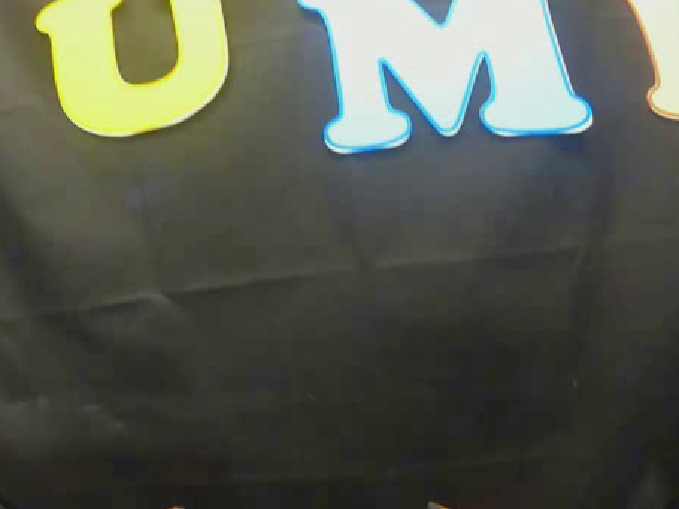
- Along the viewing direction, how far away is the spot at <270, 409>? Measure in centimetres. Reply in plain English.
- 70.9 cm or so.
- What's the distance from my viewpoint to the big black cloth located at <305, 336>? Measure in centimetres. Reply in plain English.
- Maybe 68.8 cm.
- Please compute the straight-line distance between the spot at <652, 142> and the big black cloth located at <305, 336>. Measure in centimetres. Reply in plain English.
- Around 59.8 cm, point to point.
